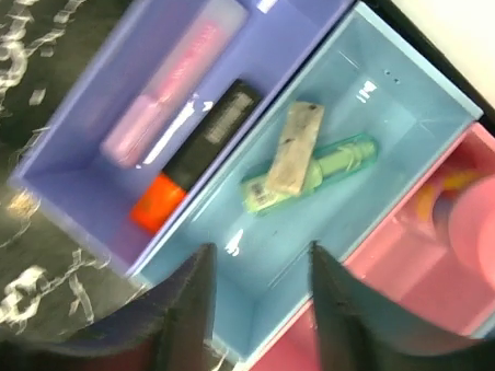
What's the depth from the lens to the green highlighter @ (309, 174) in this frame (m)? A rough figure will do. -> I'd estimate 0.26m.
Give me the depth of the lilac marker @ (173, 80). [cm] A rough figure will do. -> It's 25cm away.
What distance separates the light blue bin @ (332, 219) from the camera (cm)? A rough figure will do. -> I'd say 27cm.
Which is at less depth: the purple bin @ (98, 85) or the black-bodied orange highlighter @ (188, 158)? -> The nearer one is the purple bin.
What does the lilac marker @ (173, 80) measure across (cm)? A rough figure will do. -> It's about 2cm across.
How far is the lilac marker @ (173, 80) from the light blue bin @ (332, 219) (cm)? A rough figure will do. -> 13cm or so.
